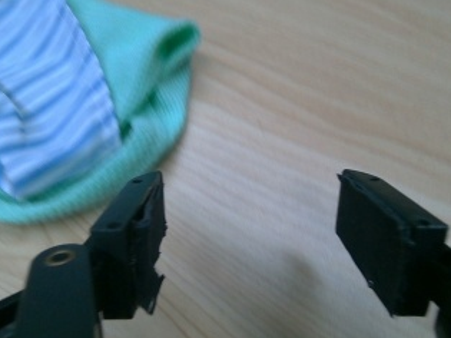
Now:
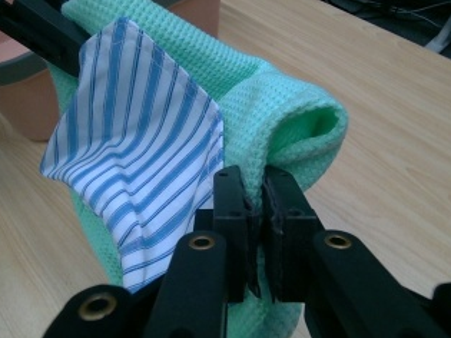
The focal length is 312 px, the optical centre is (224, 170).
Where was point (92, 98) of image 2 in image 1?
out of view
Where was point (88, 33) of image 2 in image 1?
out of view
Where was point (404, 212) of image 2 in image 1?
out of view
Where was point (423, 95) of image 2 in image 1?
out of view
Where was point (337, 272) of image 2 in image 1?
on the gripper
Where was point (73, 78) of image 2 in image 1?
out of view
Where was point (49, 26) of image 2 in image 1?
out of view
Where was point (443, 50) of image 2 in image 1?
out of view
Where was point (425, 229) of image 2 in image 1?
out of view
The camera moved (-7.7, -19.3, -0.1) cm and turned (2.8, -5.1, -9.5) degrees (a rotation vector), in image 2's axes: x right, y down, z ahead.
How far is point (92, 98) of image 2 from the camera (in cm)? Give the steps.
In image 1: out of view, so can't triangulate
Estimated depth: about 12.7 cm
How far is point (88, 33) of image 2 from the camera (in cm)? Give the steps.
In image 1: out of view, so can't triangulate
Estimated depth: about 12.2 cm
